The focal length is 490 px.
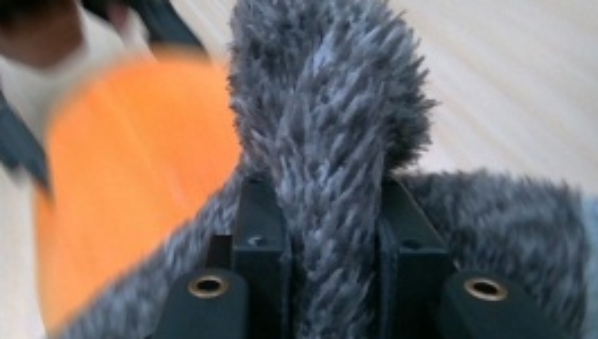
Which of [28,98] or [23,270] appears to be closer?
[23,270]

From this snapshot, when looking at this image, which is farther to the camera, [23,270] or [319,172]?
[23,270]

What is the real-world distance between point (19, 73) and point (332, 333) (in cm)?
36.0

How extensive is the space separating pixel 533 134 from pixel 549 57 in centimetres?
7.0

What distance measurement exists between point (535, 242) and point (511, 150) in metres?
0.17

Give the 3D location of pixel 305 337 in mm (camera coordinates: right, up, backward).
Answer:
(1, -26, -76)

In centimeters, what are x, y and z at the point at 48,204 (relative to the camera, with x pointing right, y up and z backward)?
(-7.5, -1.0, -14.1)

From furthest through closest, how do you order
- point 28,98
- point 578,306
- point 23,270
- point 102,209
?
point 28,98 > point 23,270 > point 102,209 > point 578,306

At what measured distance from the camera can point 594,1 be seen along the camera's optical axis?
337 mm

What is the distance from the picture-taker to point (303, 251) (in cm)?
7.9

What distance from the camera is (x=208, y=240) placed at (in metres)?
0.09

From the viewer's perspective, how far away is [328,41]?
0.09 metres

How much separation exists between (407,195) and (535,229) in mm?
27

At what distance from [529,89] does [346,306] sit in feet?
0.82

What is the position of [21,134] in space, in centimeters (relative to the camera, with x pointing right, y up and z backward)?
(-8.9, 1.1, -15.0)

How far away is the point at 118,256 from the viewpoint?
0.350ft

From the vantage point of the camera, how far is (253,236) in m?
0.08

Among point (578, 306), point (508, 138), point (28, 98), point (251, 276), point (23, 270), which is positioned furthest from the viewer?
point (28, 98)

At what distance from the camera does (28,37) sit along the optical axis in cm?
20.8

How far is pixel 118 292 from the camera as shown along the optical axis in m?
0.09

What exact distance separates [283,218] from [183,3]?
355mm

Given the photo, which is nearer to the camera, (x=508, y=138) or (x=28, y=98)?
(x=508, y=138)

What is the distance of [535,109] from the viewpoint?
27.1cm
